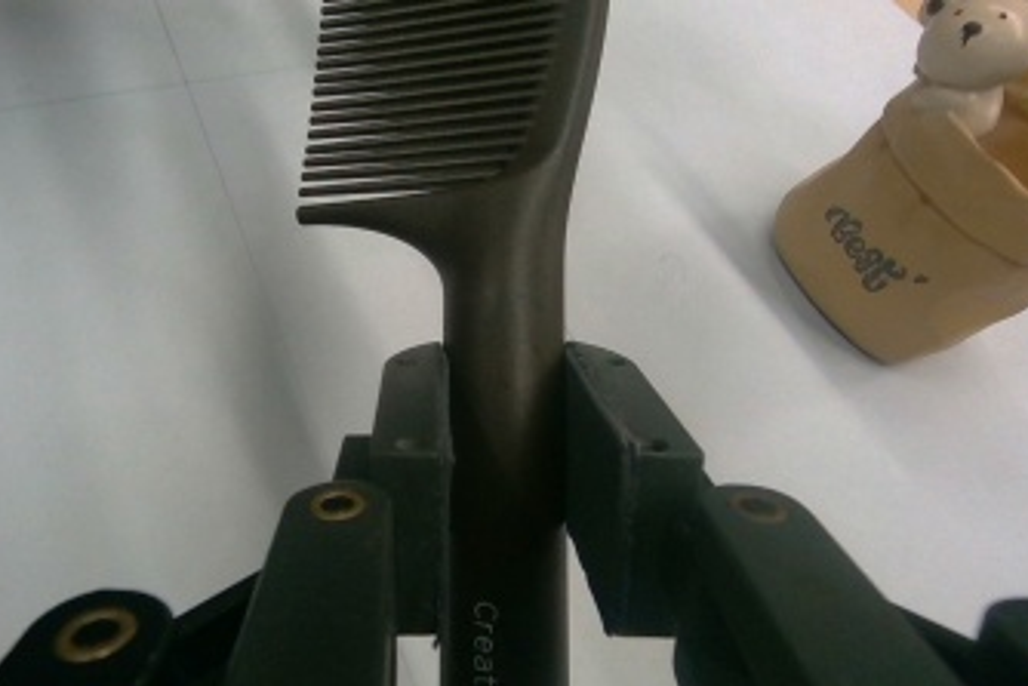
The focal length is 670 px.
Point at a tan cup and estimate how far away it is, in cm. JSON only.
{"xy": [934, 232], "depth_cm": 20.3}
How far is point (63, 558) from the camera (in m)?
0.172
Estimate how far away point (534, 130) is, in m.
0.089
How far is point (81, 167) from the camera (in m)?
0.237
